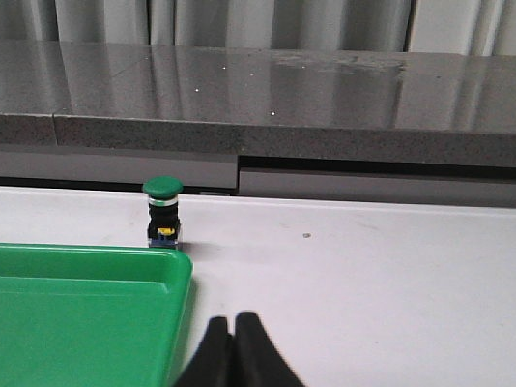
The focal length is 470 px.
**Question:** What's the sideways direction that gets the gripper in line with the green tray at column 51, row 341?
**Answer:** left

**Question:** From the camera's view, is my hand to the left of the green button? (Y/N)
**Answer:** N

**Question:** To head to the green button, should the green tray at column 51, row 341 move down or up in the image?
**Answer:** up

